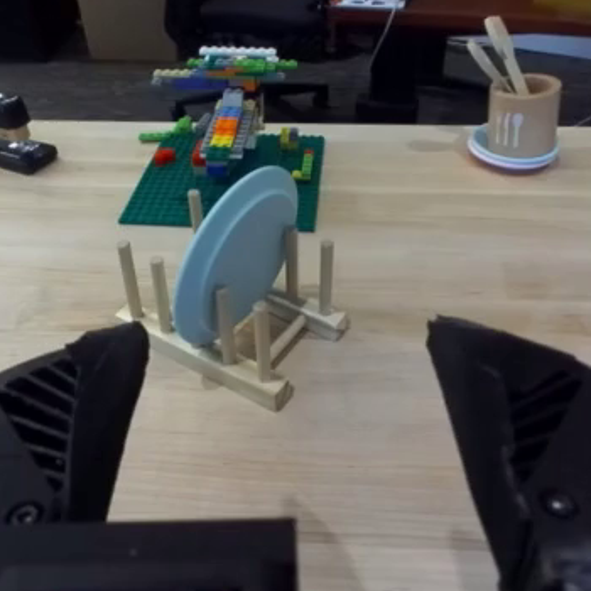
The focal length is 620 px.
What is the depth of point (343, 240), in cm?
48.3
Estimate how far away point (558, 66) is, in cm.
288.3
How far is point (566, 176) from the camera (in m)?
0.551
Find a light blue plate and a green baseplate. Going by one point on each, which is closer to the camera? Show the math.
Light blue plate: pixel (233, 259), depth ≈ 33.4 cm
Green baseplate: pixel (154, 208), depth ≈ 51.9 cm
Comparison: 33.4 < 51.9
Closer to the camera: light blue plate
